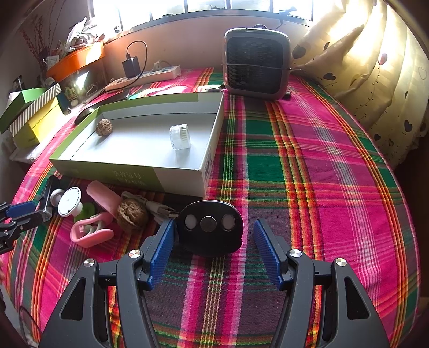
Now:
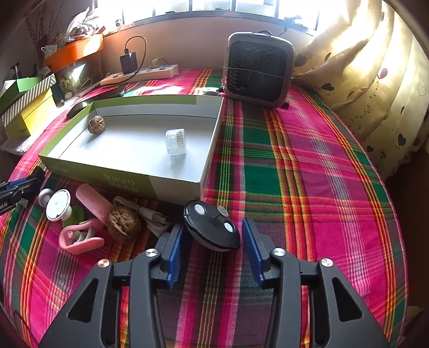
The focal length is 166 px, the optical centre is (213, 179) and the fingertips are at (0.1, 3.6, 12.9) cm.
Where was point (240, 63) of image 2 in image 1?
[237, 59]
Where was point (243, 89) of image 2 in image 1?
[243, 83]
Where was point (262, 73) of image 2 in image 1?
[260, 67]
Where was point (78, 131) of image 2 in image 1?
[87, 135]
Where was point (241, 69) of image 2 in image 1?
[239, 64]
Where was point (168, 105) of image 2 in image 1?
[171, 103]
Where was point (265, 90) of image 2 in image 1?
[264, 83]
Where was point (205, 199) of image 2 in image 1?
[209, 188]
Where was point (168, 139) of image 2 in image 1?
[172, 134]
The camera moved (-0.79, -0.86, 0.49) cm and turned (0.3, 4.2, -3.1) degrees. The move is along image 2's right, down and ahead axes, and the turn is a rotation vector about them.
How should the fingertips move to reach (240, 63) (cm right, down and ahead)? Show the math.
In image 1: (237, 59)
Lens distortion: too large to triangulate
Estimated depth ≈ 21.6 cm
Right of the camera ≈ 4.3 cm
Down from the camera ≈ -18.7 cm
From the fingertips = (right, down, depth) − fingertips = (4.3, -18.7, 21.6) − (0.1, 3.6, 12.9) = (4.2, -22.3, 8.7) cm
Would closing now pinch that exact spot? no
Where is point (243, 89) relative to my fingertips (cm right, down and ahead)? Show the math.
In image 1: (243, 83)
Lens distortion: too large to triangulate
Estimated depth ≈ 24.6 cm
Right of the camera ≈ 5.1 cm
Down from the camera ≈ -15.3 cm
From the fingertips = (right, down, depth) − fingertips = (5.1, -15.3, 24.6) − (0.1, 3.6, 12.9) = (5.0, -18.9, 11.7) cm
Would closing now pinch that exact spot? no
